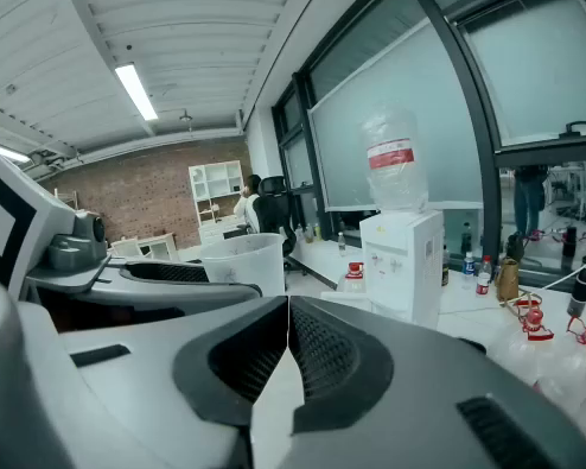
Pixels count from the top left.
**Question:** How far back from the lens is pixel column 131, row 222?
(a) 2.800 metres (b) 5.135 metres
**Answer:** (a)

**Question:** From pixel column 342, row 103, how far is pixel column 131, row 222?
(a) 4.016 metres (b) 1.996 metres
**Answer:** (a)

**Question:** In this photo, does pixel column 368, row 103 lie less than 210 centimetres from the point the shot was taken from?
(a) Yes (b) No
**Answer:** (a)

